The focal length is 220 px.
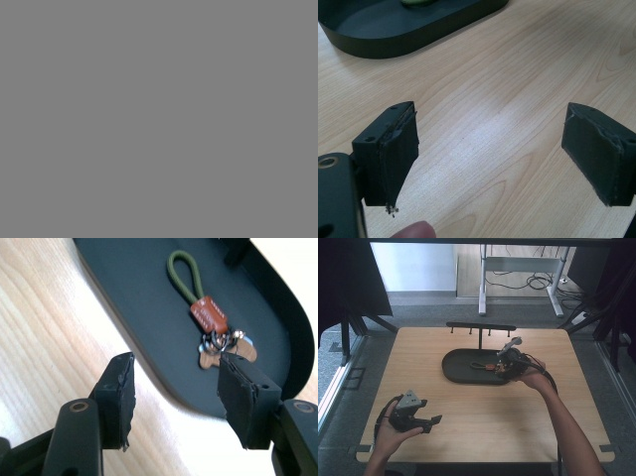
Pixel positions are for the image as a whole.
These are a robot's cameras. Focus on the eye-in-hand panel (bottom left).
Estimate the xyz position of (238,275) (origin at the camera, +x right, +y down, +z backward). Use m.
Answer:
(0.090, -0.092, -0.241)

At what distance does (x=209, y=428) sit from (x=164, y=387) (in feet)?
0.19

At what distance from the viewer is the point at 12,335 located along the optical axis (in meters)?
0.20

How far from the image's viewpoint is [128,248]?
0.771ft

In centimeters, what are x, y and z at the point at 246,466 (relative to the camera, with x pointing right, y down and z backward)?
(8.0, 10.0, -19.5)

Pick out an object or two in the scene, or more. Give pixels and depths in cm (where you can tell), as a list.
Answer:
- tray (147,302): 22.2 cm
- keyring (207,317)

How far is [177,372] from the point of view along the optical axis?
0.21 m

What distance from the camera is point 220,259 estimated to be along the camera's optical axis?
24.4 centimetres

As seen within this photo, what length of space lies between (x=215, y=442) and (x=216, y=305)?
138 millimetres

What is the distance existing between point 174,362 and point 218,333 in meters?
0.05

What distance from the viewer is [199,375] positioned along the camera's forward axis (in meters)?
0.21

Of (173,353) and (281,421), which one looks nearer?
(281,421)

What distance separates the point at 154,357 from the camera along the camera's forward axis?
209 mm

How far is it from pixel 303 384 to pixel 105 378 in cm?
18.8

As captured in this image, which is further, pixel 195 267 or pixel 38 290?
pixel 195 267

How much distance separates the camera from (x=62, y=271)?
221 millimetres

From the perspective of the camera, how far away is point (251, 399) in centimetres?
7.2

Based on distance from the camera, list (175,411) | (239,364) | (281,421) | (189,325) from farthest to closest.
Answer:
(189,325), (175,411), (239,364), (281,421)
